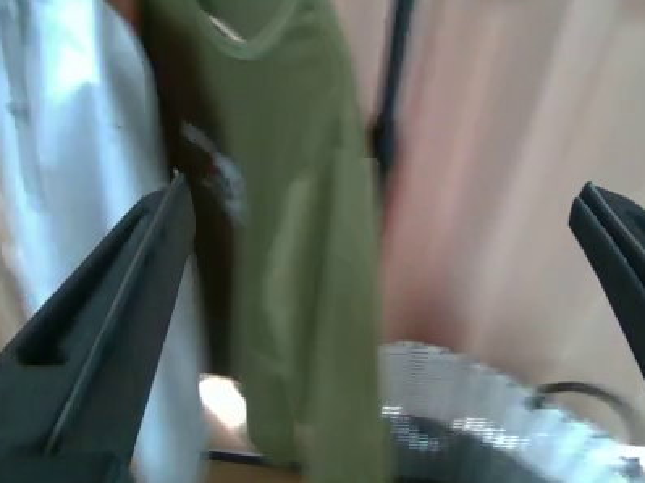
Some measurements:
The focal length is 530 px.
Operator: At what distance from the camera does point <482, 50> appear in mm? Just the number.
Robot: 609
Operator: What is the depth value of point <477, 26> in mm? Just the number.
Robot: 592
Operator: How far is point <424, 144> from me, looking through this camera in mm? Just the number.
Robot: 698
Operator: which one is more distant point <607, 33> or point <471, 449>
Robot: point <471, 449>
